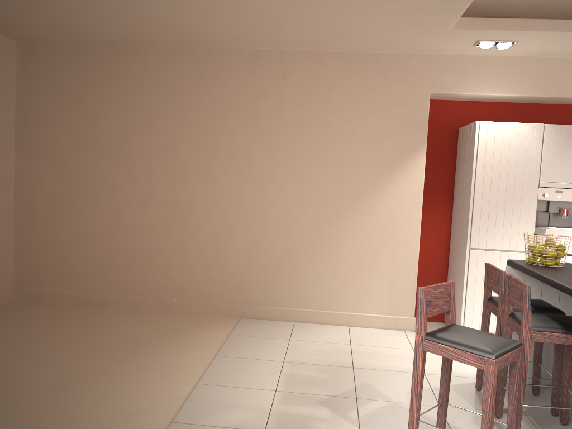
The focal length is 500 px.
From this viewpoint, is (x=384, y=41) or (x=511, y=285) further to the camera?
(x=384, y=41)

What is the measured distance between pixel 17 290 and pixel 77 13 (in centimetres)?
330

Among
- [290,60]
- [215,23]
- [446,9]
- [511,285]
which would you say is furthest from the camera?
[290,60]

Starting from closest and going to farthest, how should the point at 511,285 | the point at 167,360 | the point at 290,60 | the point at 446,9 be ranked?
the point at 511,285 → the point at 446,9 → the point at 167,360 → the point at 290,60

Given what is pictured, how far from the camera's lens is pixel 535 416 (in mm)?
3529

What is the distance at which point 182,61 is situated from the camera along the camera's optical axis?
5.51 metres

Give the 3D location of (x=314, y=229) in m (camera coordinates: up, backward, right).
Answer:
(-0.20, -5.49, 0.31)

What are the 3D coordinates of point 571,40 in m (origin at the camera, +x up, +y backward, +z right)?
(1.58, -4.57, 2.63)

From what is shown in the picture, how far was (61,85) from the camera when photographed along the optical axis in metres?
5.66

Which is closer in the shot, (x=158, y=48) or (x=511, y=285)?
(x=511, y=285)

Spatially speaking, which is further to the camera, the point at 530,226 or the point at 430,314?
the point at 530,226

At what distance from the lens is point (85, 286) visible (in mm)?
5790

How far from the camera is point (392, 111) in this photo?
17.5ft

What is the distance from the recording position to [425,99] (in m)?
5.29

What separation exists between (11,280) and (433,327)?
4.95m

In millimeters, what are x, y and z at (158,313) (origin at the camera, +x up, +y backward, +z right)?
(-1166, -5659, -1452)

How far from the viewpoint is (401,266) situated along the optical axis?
542cm

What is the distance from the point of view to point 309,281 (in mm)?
5532

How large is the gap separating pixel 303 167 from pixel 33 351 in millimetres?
3157

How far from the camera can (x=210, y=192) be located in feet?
18.3

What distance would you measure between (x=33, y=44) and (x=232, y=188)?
9.27 ft

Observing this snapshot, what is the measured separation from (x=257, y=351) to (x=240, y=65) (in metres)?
3.04

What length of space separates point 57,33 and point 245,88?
81.1 inches
